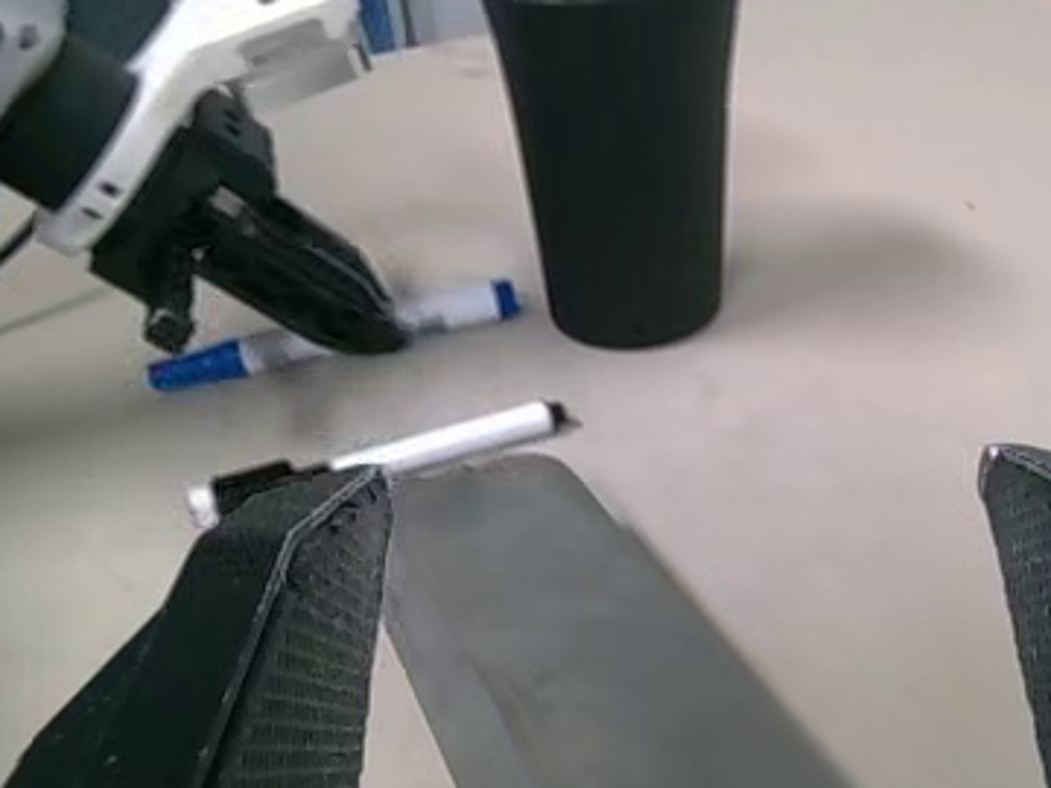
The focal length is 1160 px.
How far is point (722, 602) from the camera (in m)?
0.278
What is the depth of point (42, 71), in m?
0.333
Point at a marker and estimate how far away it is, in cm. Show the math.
Position in the image: (529, 421)
Edge pixels: (191, 508), (564, 409)
Size in pixels = √((564 − 191)² + (508 − 409)²) = 386 px
Actual size ≈ 11.2 cm
Depth = focal length × actual size / size in pixels = 1160 × 11.2 / 386 = 33.7 cm
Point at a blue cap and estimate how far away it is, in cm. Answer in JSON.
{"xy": [214, 363], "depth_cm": 40.0}
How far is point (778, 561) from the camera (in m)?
0.290
